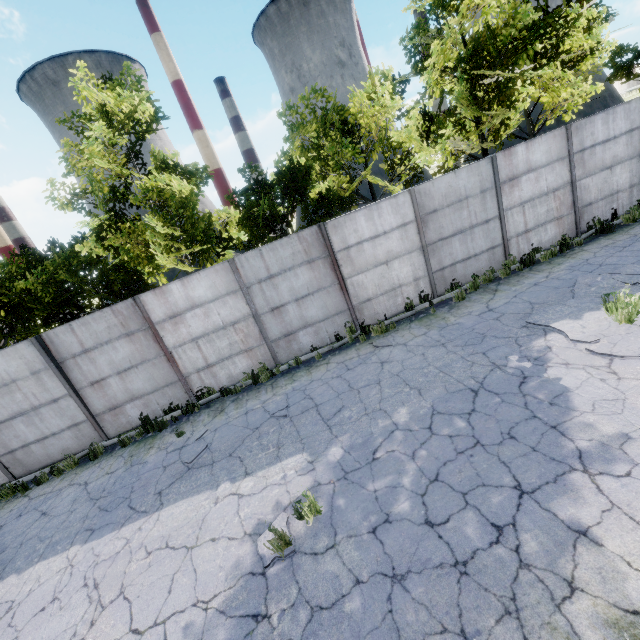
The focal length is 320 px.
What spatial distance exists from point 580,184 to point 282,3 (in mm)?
80894

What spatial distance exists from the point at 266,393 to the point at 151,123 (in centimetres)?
925

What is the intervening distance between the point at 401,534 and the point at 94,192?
12.5 meters

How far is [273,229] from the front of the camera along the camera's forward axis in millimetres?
13680

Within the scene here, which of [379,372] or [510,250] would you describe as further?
[510,250]

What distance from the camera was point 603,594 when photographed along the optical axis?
3055 millimetres

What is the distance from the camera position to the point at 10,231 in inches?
3017

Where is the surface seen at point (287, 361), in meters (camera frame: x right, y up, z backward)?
(-1.07, -1.37, -10.55)

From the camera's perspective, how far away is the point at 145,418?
940 centimetres

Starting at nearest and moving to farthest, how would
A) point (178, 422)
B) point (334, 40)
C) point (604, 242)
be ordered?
point (178, 422) → point (604, 242) → point (334, 40)

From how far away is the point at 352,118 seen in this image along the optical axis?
16.2m

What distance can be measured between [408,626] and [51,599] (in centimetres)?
589

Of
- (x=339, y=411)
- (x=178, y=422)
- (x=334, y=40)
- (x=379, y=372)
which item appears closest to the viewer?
(x=339, y=411)

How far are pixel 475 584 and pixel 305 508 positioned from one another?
234 cm

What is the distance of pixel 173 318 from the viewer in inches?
376

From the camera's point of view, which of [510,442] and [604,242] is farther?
[604,242]

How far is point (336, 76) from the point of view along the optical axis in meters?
68.3

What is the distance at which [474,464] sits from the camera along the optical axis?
4.78 m

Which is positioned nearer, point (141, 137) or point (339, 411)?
point (339, 411)

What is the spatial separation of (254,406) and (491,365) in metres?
5.91

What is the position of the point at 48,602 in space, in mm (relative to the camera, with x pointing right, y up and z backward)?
(-4464, -4645, -5262)

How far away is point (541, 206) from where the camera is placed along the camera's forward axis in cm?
1093

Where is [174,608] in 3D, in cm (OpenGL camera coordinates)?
(-201, -398, -442)
